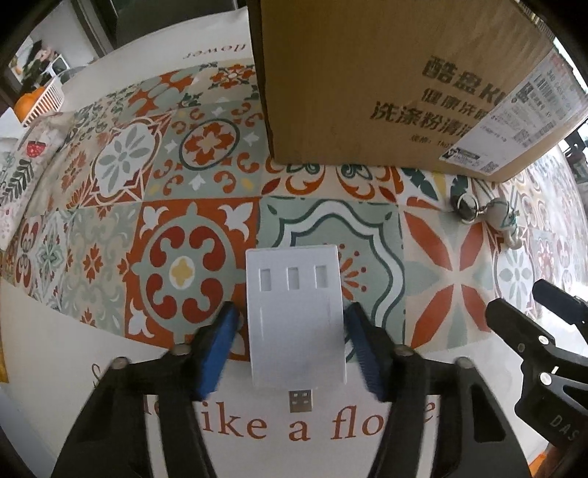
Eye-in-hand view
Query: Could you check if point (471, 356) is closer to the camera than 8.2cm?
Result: No
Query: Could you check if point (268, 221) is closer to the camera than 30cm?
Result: Yes
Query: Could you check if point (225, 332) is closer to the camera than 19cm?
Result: Yes
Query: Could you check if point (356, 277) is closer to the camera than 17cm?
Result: Yes
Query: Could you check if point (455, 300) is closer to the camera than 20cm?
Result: Yes
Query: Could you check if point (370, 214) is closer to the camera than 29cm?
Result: Yes
